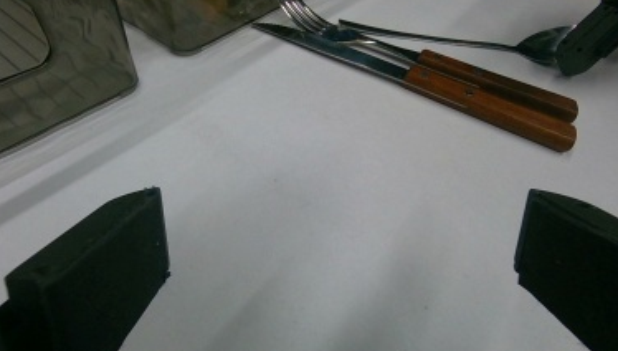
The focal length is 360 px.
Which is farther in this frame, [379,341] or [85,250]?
[379,341]

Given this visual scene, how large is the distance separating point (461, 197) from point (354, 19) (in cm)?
16.3

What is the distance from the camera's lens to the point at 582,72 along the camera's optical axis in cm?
23.7

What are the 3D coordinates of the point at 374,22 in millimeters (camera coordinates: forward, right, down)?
(269, 49, -115)

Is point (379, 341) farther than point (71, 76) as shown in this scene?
No

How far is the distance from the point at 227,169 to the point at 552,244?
130 mm

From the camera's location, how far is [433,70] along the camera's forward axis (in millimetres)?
225

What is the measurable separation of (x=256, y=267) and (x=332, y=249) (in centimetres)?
3.2

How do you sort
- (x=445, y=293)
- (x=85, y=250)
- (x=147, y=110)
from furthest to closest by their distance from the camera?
1. (x=147, y=110)
2. (x=445, y=293)
3. (x=85, y=250)

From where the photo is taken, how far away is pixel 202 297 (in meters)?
0.13

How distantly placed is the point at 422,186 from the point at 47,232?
163 mm

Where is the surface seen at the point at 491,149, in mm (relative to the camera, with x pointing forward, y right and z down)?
(198, 101, -14)

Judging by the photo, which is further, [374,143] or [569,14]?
[569,14]

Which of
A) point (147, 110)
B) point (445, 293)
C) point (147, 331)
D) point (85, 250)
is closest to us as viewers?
point (85, 250)

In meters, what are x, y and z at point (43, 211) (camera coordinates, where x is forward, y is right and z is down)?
(0.144, -0.107, 0.014)

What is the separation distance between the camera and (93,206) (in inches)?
5.82

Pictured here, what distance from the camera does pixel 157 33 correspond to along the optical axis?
0.693 feet

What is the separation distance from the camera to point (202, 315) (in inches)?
5.00

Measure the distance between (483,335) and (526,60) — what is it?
8.44 inches

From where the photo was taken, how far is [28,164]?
156 mm

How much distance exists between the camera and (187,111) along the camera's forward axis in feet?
0.62

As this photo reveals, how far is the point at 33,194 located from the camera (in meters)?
0.15

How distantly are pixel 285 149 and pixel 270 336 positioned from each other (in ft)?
0.29
